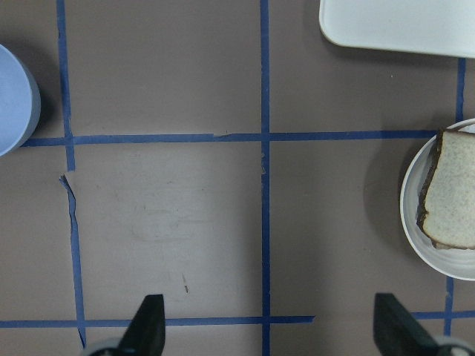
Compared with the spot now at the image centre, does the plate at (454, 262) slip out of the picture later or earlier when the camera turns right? Later
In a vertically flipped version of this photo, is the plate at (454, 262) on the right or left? Right
